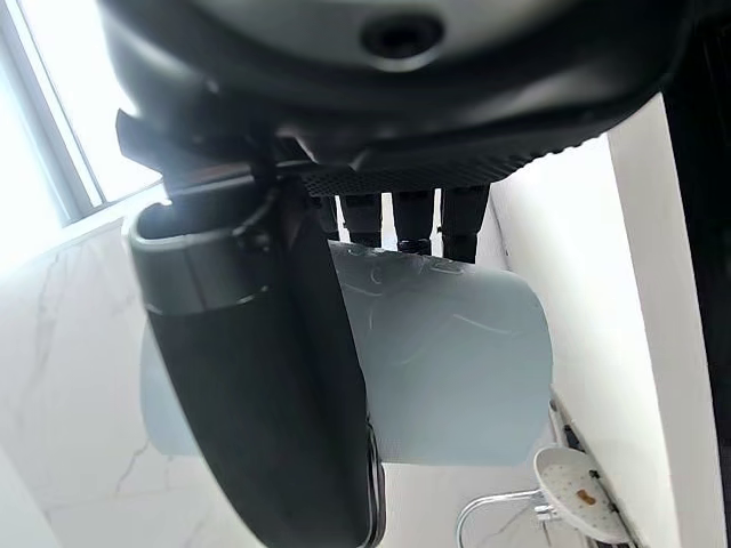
Query: Tell me the distance between the camera and point 604,172. A rough figure will do. Don't use digits.
Result: nine inches
Query: Is it the case that point 90,356 is closer to the camera than point 500,78? Write 1 for yes and 0 for no.
Result: 0
Query: Measure the straight-line distance from point 500,78 to point 523,307. A rough figure will do. Don't use digits.
Result: three inches
Query: For point 523,307 and point 354,375, whose distance to the camera is larger?
Result: point 523,307
Query: depth from camera for point 422,184
A rough figure will do. Don't use digits.
Result: three inches
Query: Please verify whether the lens is less than 5 inches from point 329,299. Write 1 for yes and 0 for no.
Result: 1
